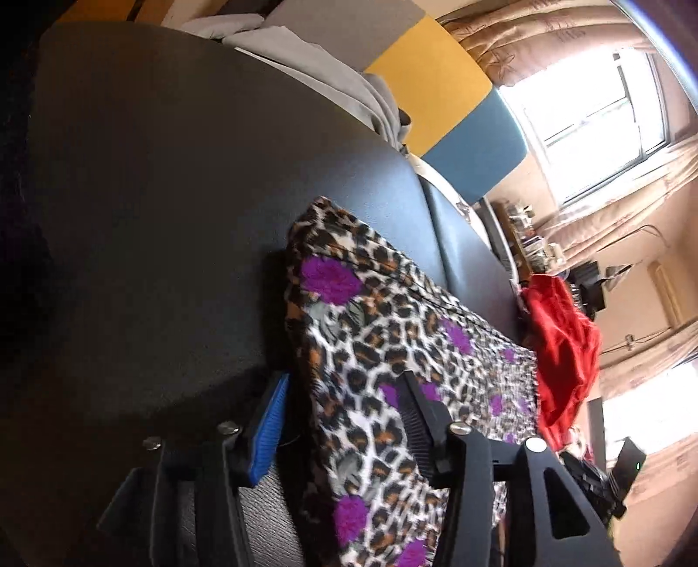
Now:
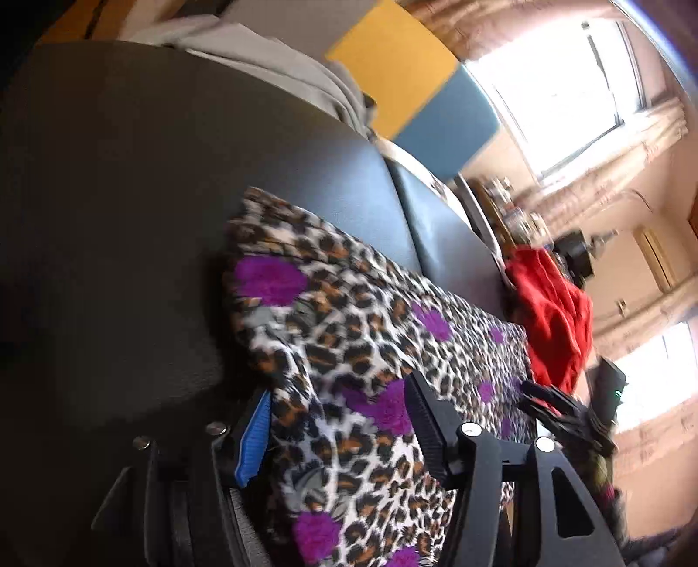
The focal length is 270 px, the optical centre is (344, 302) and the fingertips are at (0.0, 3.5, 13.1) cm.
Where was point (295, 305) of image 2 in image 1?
[348, 305]
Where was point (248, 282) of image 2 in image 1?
[310, 279]
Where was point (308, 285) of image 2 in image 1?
[361, 290]
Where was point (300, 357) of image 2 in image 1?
[346, 353]
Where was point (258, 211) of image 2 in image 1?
[323, 218]
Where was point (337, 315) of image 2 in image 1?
[382, 320]
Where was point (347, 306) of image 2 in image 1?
[390, 313]
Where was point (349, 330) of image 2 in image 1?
[390, 334]
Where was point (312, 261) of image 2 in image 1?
[368, 269]
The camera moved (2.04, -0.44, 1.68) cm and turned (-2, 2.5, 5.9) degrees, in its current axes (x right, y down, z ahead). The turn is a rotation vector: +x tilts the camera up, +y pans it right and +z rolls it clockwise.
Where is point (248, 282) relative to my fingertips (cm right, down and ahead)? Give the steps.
Match in image 1: (310, 279)
Lens distortion: too large to triangulate
Depth by eye ≈ 12.0 cm
Right of the camera ≈ -4.5 cm
Down from the camera ≈ -0.9 cm
From the fingertips = (right, down, depth) − fingertips = (-4.5, -0.9, 12.0) − (0.0, 3.5, 13.1) = (-4.5, -4.4, -1.1) cm
Would closing now pinch that exact spot? no
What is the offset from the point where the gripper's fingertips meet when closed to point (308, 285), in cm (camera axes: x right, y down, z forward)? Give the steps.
Match in image 1: (361, 290)
Lens distortion: small
Corrected for the turn = (361, 290) rotated by (2, -2.5, -5.9) degrees = (347, 280)
Shift in x = 347 − 308 = 39 px
Pixels from centre = 347 − 344 = 3 px
Depth = (focal length × move right − pixels from centre × move ahead) ÷ shift = (270 × 2.04 − 3 × 1.68) ÷ 39 = (550.8 − 5.04) ÷ 39 = 545.76 ÷ 39 = 14.0 cm
Right of the camera = (x − centre x) × depth ÷ focal length = (308 − 344) × 14.0 ÷ 270 = -1.9 cm
Down from the camera = (y − centre y) × depth ÷ focal length = (285 − 302) × 14.0 ÷ 270 = -0.9 cm
From the fingertips = (right, down, depth) − fingertips = (-1.9, -0.9, 14.0) − (0.0, 3.5, 13.1) = (-1.9, -4.4, 0.9) cm
Would closing now pinch that exact spot? no
